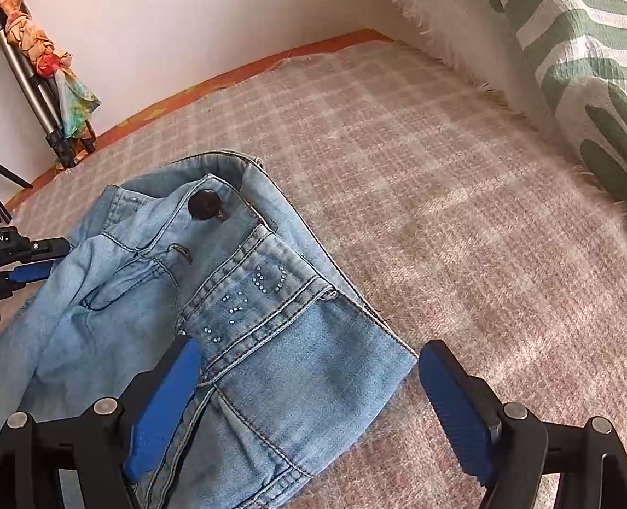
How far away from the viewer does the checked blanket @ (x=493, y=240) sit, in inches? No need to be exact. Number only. 8
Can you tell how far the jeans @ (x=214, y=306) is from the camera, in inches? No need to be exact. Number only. 7
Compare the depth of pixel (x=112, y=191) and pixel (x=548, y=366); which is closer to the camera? pixel (x=548, y=366)
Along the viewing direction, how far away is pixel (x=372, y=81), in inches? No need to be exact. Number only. 13
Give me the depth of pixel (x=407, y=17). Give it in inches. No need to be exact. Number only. 13
